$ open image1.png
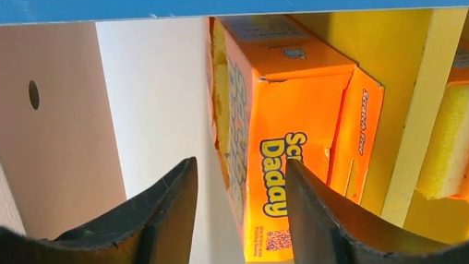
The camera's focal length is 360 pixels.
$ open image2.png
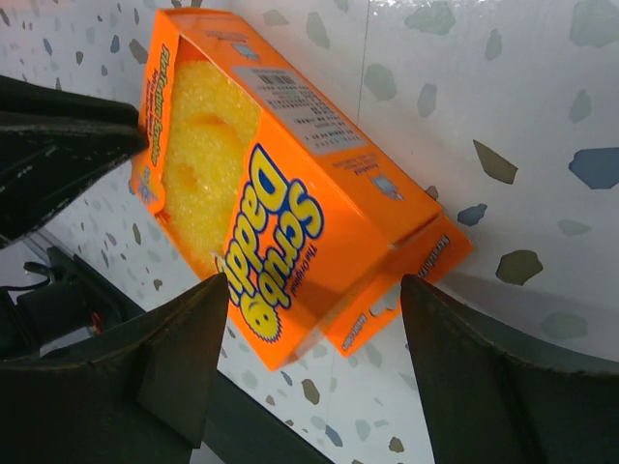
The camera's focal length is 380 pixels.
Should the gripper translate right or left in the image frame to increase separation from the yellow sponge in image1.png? left
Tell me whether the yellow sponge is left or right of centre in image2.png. left
